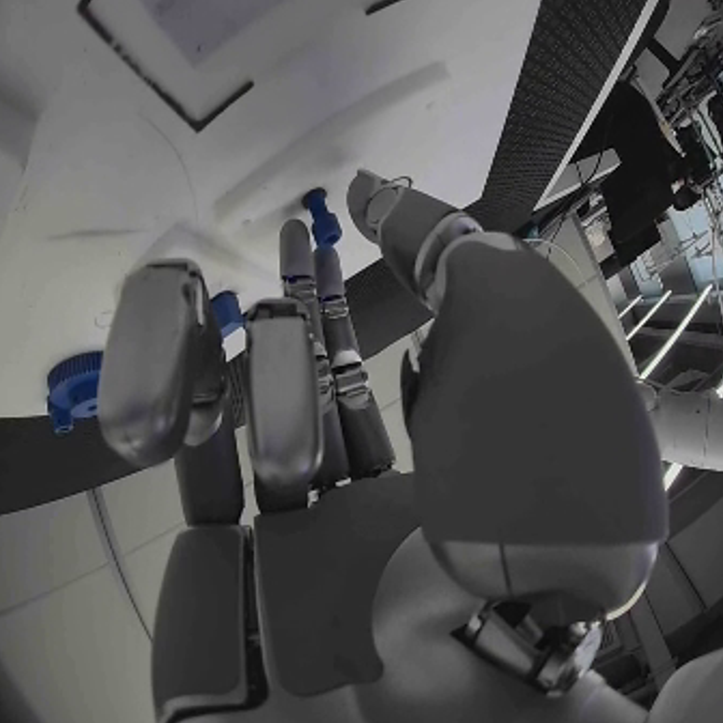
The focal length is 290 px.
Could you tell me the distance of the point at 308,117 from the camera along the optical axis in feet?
0.30

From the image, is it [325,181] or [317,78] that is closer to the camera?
[317,78]

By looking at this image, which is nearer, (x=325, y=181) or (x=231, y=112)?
(x=231, y=112)

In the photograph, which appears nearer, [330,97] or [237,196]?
[330,97]

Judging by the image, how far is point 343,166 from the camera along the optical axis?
0.12m

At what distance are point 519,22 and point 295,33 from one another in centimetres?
10.0

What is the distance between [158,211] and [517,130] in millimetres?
226

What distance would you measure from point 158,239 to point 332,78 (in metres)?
0.09

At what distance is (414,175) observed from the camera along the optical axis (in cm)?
15.4

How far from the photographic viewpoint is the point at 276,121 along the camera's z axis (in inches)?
3.43

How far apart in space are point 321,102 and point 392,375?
4.474 ft

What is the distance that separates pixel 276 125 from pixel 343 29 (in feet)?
0.12

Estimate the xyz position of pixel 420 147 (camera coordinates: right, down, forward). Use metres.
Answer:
(0.030, -0.090, 0.133)

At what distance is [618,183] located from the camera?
2.226 ft

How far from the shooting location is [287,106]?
8.3 cm

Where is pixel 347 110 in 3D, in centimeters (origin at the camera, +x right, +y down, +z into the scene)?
(-0.8, -7.6, 9.4)

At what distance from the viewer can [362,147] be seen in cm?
11.6

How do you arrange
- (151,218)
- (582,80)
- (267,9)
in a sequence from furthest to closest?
(582,80) > (151,218) > (267,9)

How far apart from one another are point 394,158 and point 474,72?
2.11 inches

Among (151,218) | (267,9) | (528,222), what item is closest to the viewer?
(267,9)

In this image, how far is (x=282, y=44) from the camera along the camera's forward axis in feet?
0.19

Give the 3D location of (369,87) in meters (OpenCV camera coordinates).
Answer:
(0.000, -0.081, 0.087)

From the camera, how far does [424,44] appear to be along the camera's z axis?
0.08 m
